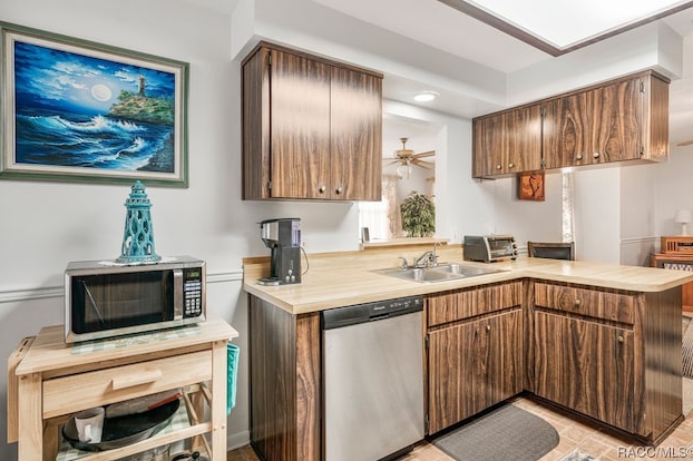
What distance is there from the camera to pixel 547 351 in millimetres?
2416

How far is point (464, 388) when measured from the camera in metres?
2.17

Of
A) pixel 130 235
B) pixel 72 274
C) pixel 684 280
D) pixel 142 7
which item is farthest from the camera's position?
pixel 684 280

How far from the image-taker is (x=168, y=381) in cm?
134

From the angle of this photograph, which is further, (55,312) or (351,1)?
(351,1)

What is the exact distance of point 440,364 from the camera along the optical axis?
2.06 meters

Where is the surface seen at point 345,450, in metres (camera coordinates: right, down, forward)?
(0.00, 1.01, 1.68)

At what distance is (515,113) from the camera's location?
116 inches

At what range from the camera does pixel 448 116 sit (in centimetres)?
313

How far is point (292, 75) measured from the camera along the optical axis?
194 centimetres

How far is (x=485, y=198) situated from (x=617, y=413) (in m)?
1.88

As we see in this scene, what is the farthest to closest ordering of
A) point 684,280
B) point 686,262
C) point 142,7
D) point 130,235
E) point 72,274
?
point 686,262 → point 684,280 → point 142,7 → point 130,235 → point 72,274

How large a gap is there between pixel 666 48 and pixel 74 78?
3290mm

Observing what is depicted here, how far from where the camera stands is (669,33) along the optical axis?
225cm

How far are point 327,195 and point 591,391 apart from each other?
197 cm

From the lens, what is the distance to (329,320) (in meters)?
1.64

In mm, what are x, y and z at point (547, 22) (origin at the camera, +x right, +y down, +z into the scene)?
(1032, -1067, 1872)

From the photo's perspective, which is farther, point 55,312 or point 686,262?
point 686,262

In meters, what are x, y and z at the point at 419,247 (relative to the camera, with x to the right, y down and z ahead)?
(0.58, 0.14, 2.89)

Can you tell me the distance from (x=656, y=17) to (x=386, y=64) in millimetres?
1355

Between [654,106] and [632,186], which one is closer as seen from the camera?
[654,106]

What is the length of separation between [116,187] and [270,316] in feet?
3.23

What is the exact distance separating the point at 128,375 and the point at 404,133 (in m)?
3.99
